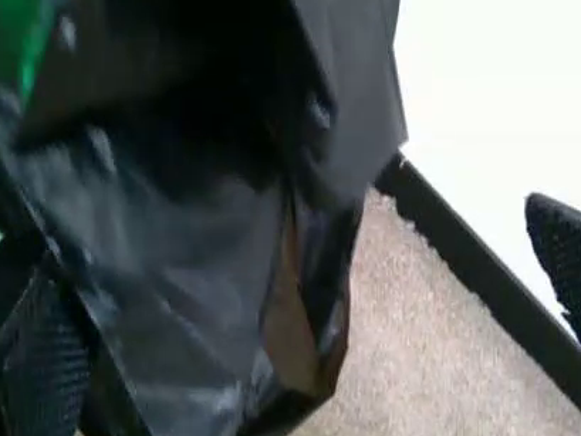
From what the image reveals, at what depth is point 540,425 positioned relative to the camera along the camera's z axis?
0.553 meters

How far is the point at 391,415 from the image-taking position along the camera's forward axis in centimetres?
43.9

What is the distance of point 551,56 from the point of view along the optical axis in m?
0.499

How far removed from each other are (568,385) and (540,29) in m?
0.340

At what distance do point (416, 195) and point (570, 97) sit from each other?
18.7cm

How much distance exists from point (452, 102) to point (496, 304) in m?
0.206

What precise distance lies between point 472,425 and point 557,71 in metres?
0.295

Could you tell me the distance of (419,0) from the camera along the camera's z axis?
531 mm

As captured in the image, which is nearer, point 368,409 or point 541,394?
point 368,409

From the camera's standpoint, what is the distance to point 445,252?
613 millimetres

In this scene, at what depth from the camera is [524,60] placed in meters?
0.510

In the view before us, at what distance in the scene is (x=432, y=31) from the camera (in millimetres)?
537

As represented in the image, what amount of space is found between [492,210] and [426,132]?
0.352 ft

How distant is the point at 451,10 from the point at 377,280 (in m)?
0.243

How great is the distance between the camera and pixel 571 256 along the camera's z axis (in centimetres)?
10.3

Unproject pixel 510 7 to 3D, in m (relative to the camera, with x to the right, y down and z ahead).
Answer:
(0.236, -0.169, 0.498)

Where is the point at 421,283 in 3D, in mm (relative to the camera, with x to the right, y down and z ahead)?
(155, 58, 566)

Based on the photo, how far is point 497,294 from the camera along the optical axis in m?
0.604

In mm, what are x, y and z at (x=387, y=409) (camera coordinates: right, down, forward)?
(89, 134, 440)
